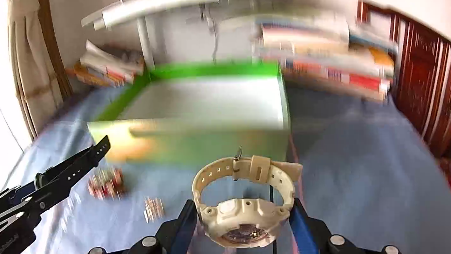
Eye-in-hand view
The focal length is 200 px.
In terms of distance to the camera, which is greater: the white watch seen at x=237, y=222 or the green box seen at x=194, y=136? green box
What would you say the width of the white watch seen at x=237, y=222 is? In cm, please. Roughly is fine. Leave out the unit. 6
